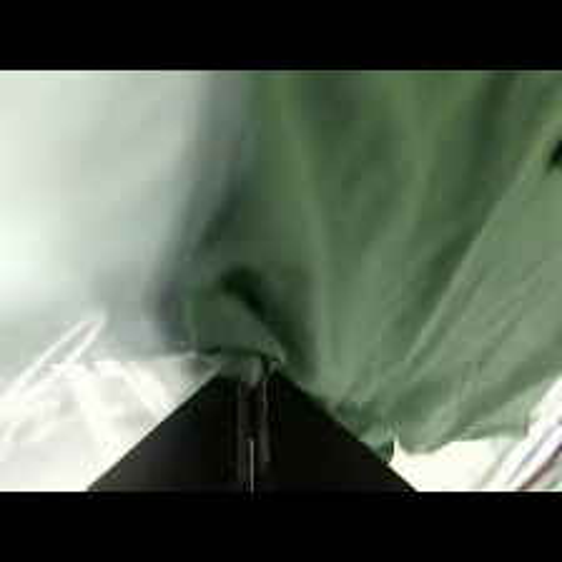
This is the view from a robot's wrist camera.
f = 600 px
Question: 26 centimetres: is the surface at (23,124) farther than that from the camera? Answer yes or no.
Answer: no

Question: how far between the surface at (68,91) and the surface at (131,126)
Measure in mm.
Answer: 15 millimetres

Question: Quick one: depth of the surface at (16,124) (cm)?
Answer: 10.3 centimetres

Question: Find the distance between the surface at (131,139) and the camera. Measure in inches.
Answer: 4.7 inches

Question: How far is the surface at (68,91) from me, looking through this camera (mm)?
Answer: 105 millimetres

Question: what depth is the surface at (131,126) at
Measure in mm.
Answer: 117 millimetres

